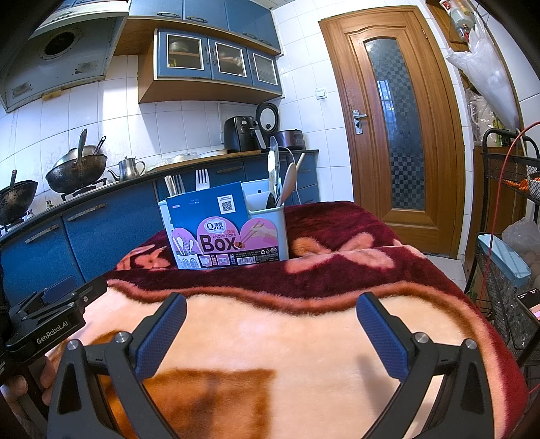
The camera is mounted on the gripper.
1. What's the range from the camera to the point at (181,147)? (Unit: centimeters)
120.4cm
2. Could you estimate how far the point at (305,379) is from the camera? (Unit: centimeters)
11.3cm
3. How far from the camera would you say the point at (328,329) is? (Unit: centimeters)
15.6cm
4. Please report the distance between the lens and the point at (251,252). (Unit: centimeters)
29.2cm
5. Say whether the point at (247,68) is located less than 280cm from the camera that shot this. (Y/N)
Y
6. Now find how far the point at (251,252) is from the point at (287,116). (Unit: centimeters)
162.4cm
